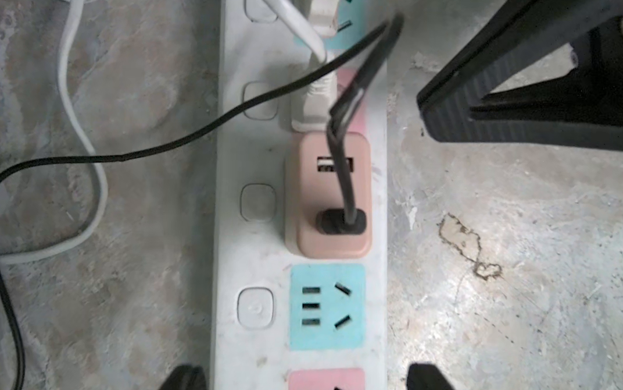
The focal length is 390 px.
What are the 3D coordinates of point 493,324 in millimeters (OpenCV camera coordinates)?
(99, 65, 221)

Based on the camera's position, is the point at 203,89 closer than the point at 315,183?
No

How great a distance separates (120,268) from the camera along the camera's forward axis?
189 mm

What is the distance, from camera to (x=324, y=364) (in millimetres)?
177

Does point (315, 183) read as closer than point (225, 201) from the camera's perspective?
Yes

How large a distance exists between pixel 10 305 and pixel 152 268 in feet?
0.202

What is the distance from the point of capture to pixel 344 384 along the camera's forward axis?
0.585 feet

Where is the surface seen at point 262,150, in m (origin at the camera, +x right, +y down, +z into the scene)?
(-0.022, -0.019, 0.172)

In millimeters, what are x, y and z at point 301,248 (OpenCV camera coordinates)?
(-4, 16, 129)

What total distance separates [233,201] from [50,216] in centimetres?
9.0

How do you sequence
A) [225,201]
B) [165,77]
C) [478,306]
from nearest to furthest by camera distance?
1. [225,201]
2. [165,77]
3. [478,306]

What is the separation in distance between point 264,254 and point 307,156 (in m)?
0.060

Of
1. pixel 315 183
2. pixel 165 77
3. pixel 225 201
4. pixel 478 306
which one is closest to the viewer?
pixel 315 183

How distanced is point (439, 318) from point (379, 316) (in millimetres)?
53

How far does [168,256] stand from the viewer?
0.192m

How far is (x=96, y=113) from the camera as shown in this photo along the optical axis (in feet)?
0.608

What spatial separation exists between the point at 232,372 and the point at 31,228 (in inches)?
4.43

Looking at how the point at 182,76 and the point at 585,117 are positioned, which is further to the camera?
the point at 182,76

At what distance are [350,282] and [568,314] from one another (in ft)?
0.457

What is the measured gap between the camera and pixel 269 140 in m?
0.172

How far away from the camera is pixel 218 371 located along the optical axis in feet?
0.553

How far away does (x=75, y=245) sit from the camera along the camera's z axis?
183mm

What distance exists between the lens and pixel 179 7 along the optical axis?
191 millimetres
